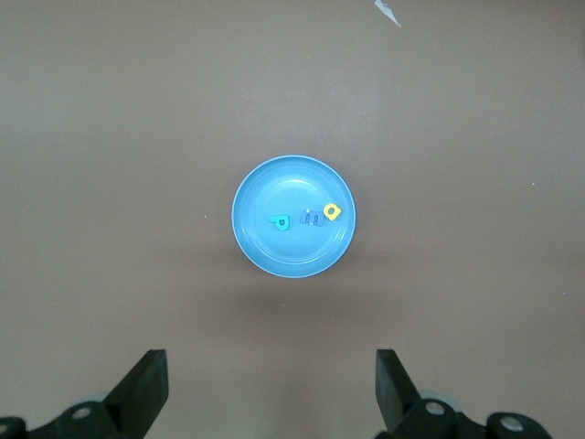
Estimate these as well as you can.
A straight line from the spot at pixel (480, 130) to the blue plate at pixel (292, 257) would be 0.362 metres long.
The spot at pixel (214, 151) is at a depth of 0.579 metres.
The distance from the spot at pixel (245, 180) to the spot at pixel (73, 396) is 0.518 metres.
Measured point to point, the spot at pixel (556, 347) and the spot at pixel (226, 67) are 0.728 metres apart.
Seen from the camera, the spot at pixel (480, 130) lies at a depth of 0.559 metres.
The real-world distance between the spot at pixel (214, 151) and the spot at pixel (124, 249) is approximately 0.231 metres.
